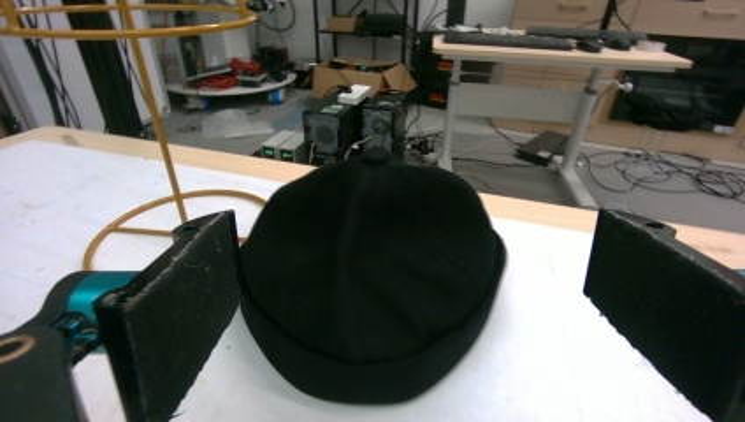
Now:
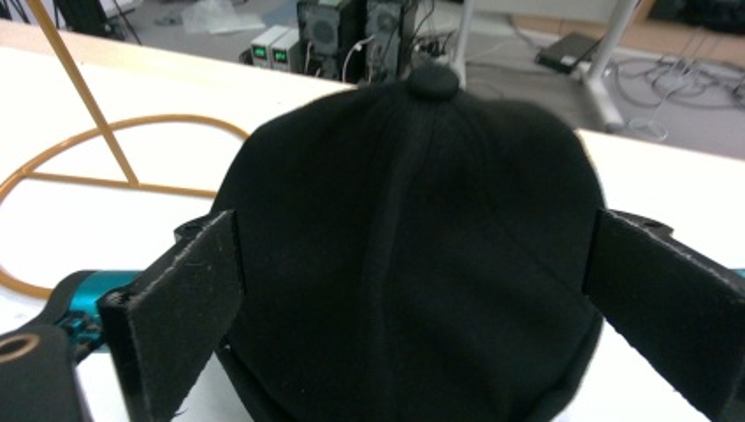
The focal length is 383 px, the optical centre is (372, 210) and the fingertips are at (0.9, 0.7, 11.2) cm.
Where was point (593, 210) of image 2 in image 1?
[482, 229]
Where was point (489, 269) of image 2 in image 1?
[415, 260]
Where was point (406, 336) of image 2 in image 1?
[364, 293]
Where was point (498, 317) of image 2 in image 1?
[421, 287]
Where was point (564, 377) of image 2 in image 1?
[463, 323]
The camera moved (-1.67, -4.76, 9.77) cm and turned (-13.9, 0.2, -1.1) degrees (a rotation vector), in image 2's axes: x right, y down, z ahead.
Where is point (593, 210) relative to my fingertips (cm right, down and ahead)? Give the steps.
In image 1: (482, 229)
Lens distortion: small
Corrected for the turn = (482, 229) rotated by (13.9, -0.2, 1.1) degrees = (483, 137)
Disparity in x = 483 − 593 = -110 px
Pixels from centre = 483 − 372 = 111 px
Depth = (focal length × move right − pixels from centre × move ahead) / disparity = (383 × (-1.67) − 111 × 9.77) / (-110) = (-639.61 − 1084.47) / (-110) = -1724.08 / (-110) = 15.7 cm
Right of the camera = (x − centre x) × depth / focal length = (593 − 372) × 15.7 / 383 = 9.1 cm
Down from the camera = (y − centre y) × depth / focal length = (210 − 210) × 15.7 / 383 = 0.0 cm
Offset = (right, down, depth) − fingertips = (9.1, 0.0, 15.7) − (0.9, 0.7, 11.2) = (8.2, -0.7, 4.5) cm
Is that point where the fingertips would close? no
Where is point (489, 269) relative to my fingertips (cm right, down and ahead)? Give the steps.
In image 1: (415, 260)
Lens distortion: small
Corrected for the turn = (415, 260) rotated by (13.9, -0.2, 1.1) degrees = (413, 167)
Disparity in y = 167 − 269 = -102 px
Pixels from centre = 167 − 210 = -43 px
Depth = (focal length × move down − pixels from centre × move ahead) / disparity = (383 × (-4.76) − (-43) × 9.77) / (-102) = (-1823.08 − (-420.11)) / (-102) = -1402.97 / (-102) = 13.8 cm
Right of the camera = (x − centre x) × depth / focal length = (489 − 372) × 13.8 / 383 = 4.2 cm
Down from the camera = (y − centre y) × depth / focal length = (269 − 210) × 13.8 / 383 = 2.1 cm
Offset = (right, down, depth) − fingertips = (4.2, 2.1, 13.8) − (0.9, 0.7, 11.2) = (3.3, 1.4, 2.6) cm
Is that point where the fingertips would close? no
